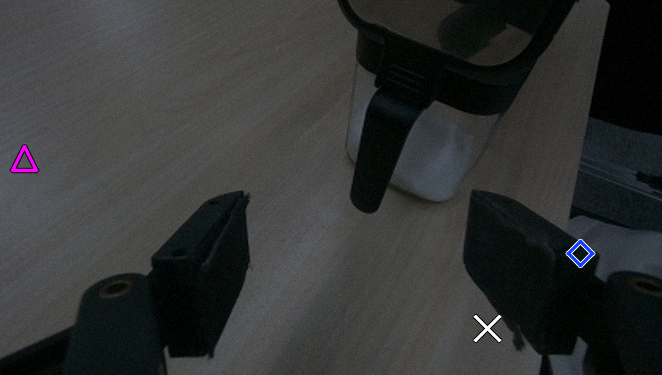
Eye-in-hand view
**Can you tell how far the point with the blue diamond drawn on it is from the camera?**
6.5 cm

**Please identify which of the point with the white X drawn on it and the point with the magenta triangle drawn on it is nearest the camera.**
The point with the white X drawn on it

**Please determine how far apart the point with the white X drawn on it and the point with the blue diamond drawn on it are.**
10.3 cm

